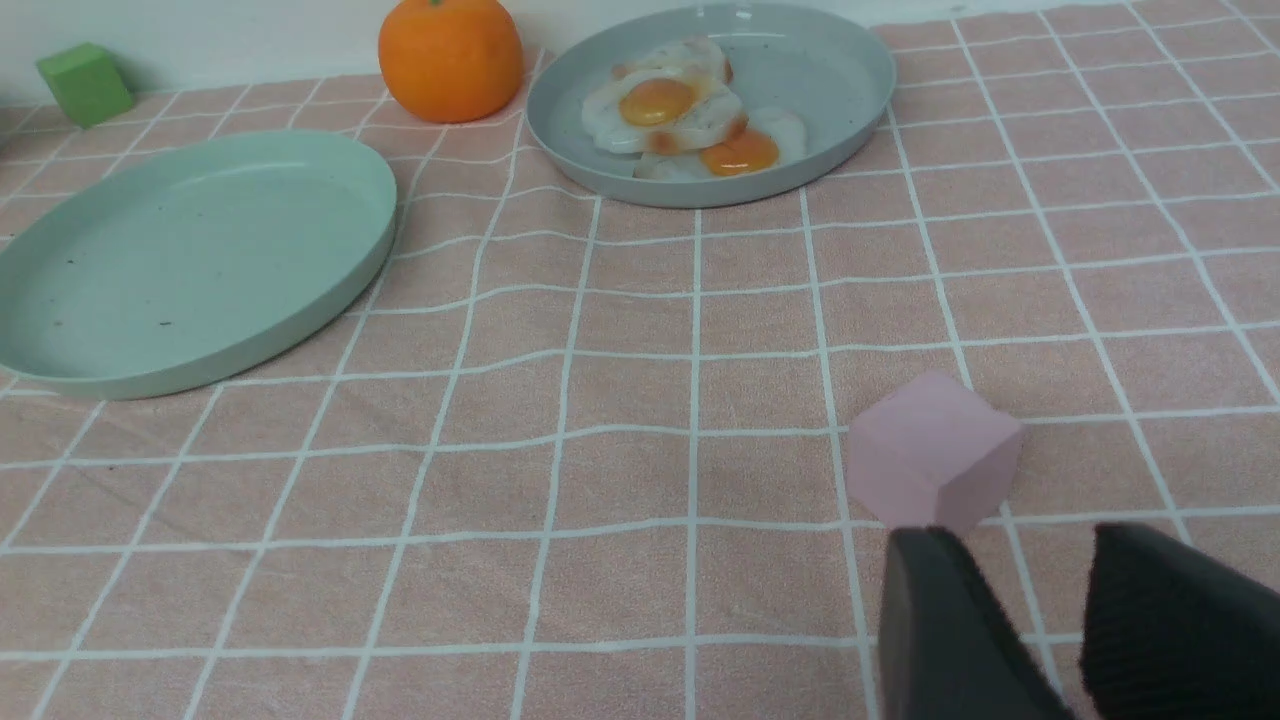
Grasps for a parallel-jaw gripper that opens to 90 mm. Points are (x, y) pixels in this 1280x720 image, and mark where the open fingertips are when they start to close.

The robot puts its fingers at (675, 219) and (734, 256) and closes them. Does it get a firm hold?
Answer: No

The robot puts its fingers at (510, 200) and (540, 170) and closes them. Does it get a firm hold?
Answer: No

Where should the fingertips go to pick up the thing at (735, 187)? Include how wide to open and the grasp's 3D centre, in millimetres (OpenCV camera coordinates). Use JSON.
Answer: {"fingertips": [[687, 173], [704, 241]], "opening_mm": 56, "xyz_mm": [16, -77, 408]}

